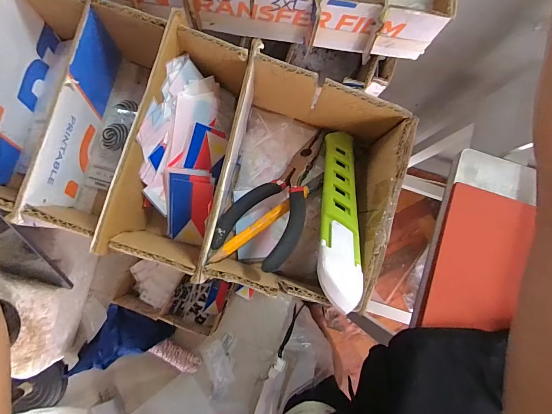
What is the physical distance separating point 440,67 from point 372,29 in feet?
2.007

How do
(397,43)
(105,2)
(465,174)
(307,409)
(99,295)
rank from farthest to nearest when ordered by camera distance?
(307,409)
(99,295)
(465,174)
(397,43)
(105,2)

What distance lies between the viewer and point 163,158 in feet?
0.811

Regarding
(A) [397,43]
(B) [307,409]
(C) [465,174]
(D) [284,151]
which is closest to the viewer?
(D) [284,151]

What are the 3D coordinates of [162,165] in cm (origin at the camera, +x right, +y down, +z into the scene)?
(-8.7, -3.2, 24.7)

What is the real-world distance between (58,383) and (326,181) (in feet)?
1.995

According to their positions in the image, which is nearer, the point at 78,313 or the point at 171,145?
the point at 171,145

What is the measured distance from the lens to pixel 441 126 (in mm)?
933

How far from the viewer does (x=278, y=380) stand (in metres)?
0.857

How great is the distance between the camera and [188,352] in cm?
58.2

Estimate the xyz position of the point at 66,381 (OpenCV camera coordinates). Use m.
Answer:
(-0.369, 0.308, 0.569)

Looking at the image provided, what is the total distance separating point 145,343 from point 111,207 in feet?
1.327

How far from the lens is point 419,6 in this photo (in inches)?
14.33

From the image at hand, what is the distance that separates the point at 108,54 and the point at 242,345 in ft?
1.621

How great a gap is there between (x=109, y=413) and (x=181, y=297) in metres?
0.220

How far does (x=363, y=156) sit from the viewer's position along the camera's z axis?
295 mm

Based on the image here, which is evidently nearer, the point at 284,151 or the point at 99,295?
the point at 284,151

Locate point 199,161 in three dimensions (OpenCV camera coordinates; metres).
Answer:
(-0.062, -0.037, 0.264)

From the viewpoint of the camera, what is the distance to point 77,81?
0.751 feet

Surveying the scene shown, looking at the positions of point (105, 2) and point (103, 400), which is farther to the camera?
point (103, 400)

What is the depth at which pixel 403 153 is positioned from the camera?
23.1 cm

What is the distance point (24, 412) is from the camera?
542mm

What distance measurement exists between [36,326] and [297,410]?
0.509 m
